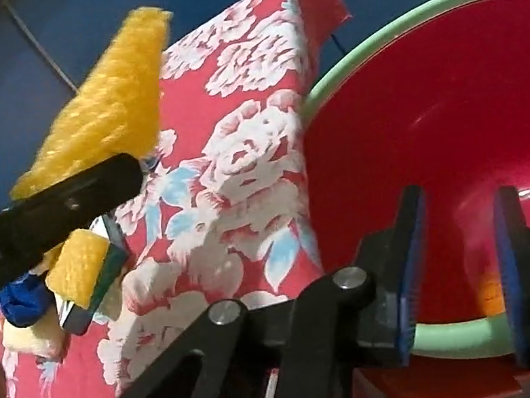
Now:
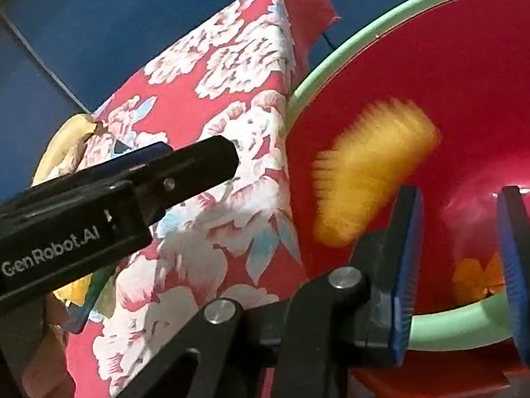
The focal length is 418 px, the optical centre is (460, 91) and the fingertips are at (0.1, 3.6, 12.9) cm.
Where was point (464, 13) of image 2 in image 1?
[485, 16]
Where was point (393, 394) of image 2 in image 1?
out of view
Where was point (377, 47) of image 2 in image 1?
[396, 48]
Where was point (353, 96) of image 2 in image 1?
[371, 97]
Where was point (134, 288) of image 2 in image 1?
[143, 292]
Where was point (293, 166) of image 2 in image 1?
[311, 169]
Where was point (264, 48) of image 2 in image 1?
[278, 46]
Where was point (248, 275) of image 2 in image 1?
[267, 281]
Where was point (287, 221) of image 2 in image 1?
[307, 226]
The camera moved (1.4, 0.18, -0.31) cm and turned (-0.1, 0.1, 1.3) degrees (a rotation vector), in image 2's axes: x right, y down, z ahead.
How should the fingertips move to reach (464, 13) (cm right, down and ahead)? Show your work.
Match in image 1: (485, 16)
Lens distortion: small
Without the rotation = (485, 16) rotated by (0.1, -0.1, -1.3) degrees = (483, 15)
Parallax in x = 483 − 464 = 19 px
Pixels from centre = 483 − 460 = 23 px
Depth = (focal length × move right − pixels from centre × move ahead) ÷ parallax = (418 × 1.4 − 23 × (-0.31)) ÷ 19 = (585.2 − (-7.13)) ÷ 19 = 592.33 ÷ 19 = 31.2 cm
Right of the camera = (x − centre x) × depth ÷ focal length = (464 − 460) × 31.2 ÷ 418 = 0.3 cm
Down from the camera = (y − centre y) × depth ÷ focal length = (13 − 91) × 31.2 ÷ 418 = -5.8 cm
From the fingertips = (right, down, depth) − fingertips = (0.3, -5.8, 31.2) − (0.1, 3.6, 12.9) = (0.2, -9.4, 18.3) cm
Between the fingers? no
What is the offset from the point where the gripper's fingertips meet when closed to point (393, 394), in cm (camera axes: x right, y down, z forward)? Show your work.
Match in image 1: out of view, so can't triangulate
Depth by eye ≈ 18.0 cm
Right of the camera ≈ -3.6 cm
Down from the camera ≈ 16.4 cm
From the fingertips = (right, down, depth) − fingertips = (-3.6, 16.4, 18.0) − (0.1, 3.6, 12.9) = (-3.7, 12.8, 5.1) cm
Between the fingers? no
